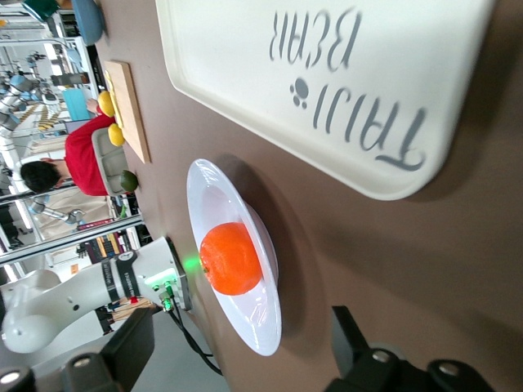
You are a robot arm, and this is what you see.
Q1. Which direction, right or left, takes the gripper closer to the orange at [227, 252]?
A1. left

Q2. For the orange at [227, 252] to reach the location of the plate at [253, 312], what distances along the camera's left/right, up/down and forward/back are needed? Report lengths in cm. A rough figure will do.
A2. right 2 centimeters, down 8 centimeters, forward 5 centimeters

